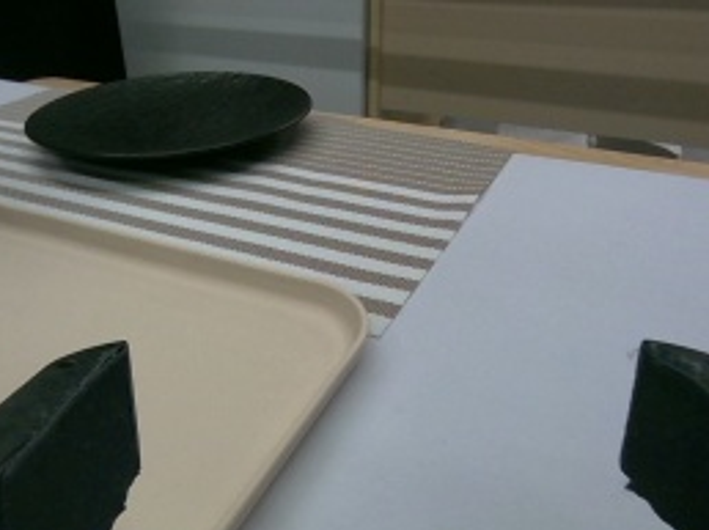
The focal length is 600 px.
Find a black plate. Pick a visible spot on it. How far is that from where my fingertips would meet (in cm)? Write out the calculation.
Where the fingertips would meet: pixel (375, 363), depth ≈ 11.2 cm
Black plate: pixel (177, 116), depth ≈ 46.9 cm
Ahead = object depth - fingertip depth = 46.9 - 11.2 = 35.7 cm
Right of the fingertips ≈ -12.8 cm
Down from the fingertips ≈ -17.4 cm
Distance = sqrt(ahead^2 + right^2 + down^2) = sqrt(35.7^2 + (-12.8)^2 + (-17.4)^2) = 41.7 cm
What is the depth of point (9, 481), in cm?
6.2
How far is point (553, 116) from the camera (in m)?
1.365
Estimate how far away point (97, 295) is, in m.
0.274
